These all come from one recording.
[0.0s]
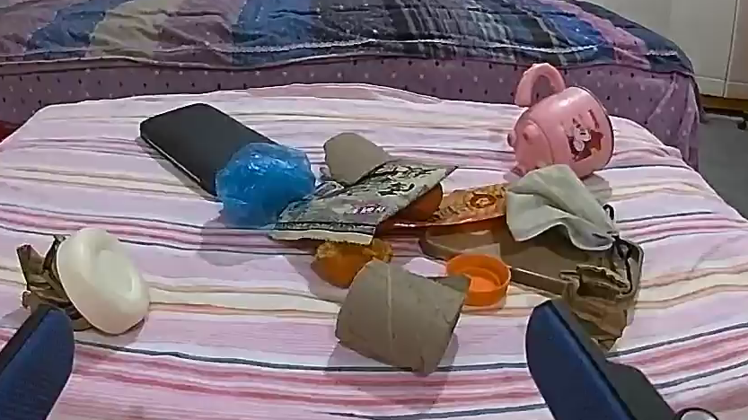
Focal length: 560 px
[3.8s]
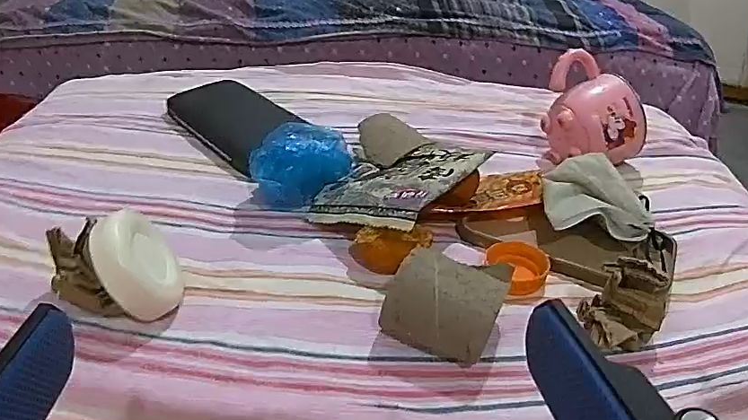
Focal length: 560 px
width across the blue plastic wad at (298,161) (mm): 70
